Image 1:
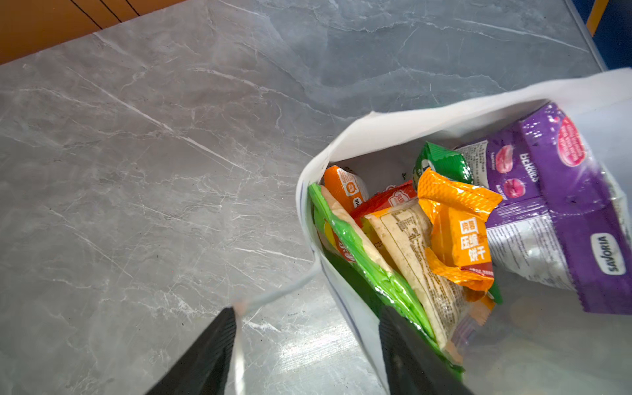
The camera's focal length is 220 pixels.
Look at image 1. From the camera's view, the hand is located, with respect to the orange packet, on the left.
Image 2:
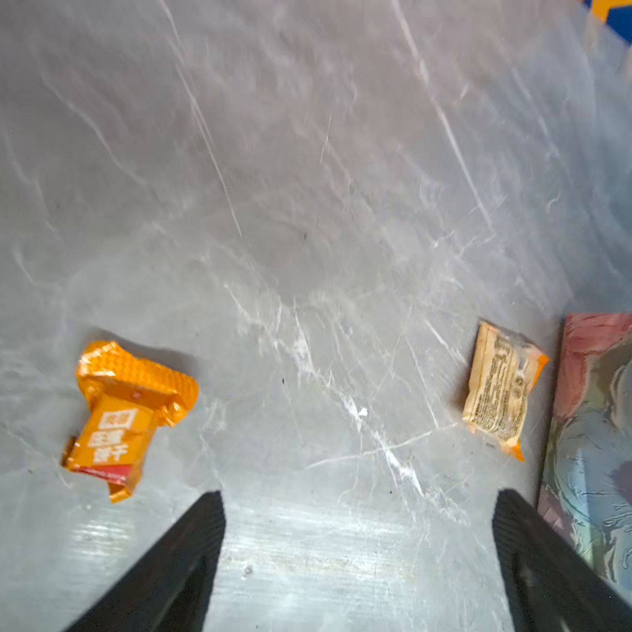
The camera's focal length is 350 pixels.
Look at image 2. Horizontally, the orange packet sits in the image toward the left.
